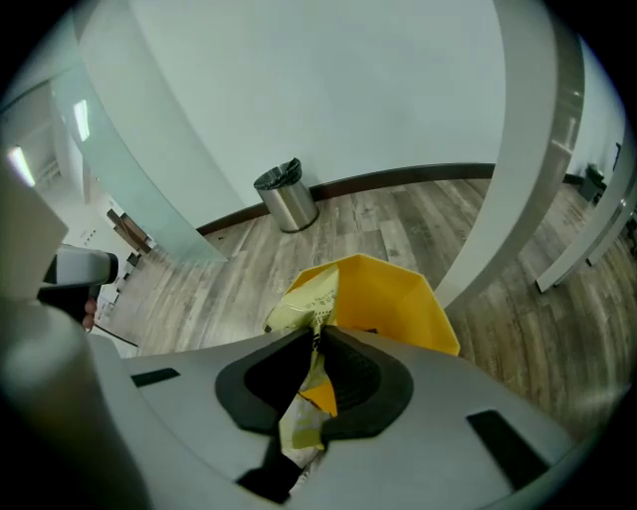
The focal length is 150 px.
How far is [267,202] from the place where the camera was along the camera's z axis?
67.6 cm

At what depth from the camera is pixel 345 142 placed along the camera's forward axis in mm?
635

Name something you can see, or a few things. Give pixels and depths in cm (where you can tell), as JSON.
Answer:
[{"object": "can", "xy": [290, 204], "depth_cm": 66.4}, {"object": "wrapper", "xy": [304, 300]}, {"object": "frosted glass panel", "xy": [119, 164]}]

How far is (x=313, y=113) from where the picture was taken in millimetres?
544

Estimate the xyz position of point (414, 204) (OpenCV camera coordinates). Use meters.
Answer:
(0.463, -0.220, 0.617)

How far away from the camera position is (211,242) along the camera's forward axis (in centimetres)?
107.4

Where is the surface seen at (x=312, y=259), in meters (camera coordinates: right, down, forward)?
(-0.017, 0.034, 0.618)

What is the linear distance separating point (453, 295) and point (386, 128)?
2.445ft

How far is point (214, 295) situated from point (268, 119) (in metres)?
0.927

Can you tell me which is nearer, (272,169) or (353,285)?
(353,285)

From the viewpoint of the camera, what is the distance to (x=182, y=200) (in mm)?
975

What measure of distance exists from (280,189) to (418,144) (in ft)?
2.352

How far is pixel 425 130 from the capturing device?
511 millimetres

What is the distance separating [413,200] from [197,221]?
1.615 metres

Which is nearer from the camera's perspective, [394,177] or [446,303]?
[446,303]

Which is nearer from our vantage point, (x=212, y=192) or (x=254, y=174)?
(x=254, y=174)

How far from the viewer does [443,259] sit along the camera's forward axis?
421mm

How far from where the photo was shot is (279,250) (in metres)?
0.723
